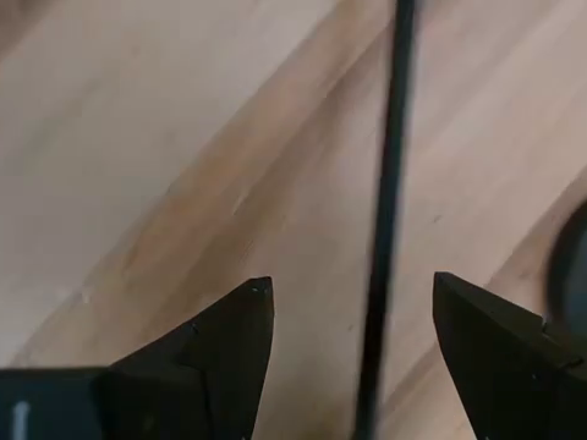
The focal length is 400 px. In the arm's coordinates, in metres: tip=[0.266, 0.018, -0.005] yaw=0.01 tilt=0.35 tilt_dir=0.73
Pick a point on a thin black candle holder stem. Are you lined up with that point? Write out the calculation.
Thin black candle holder stem: at (384, 245)
Going straight down, the gripper lands at: (346, 285)
Offset right in the picture ~ 0.011 m
Offset up in the picture ~ 0.012 m
Picture right, in the arm's axes = (cos(yaw), sin(yaw)) = (cos(0.01), sin(0.01)) = (1.000, 0.010)
Picture up, in the arm's axes = (-sin(yaw), cos(yaw)) = (-0.010, 1.000)
Move = offset right * picture right + offset up * picture up = 0.011 * (1.000, 0.010) + 0.012 * (-0.010, 1.000) = (0.011, 0.012) m
Goal = tip + move = (0.266, 0.018) + (0.011, 0.012) = (0.277, 0.030) m
Distance to move = sqrt(0.011**2 + 0.012**2) = 0.016 m
Lined up (within 0.02 m)? 0.016 < 0.02, so yes
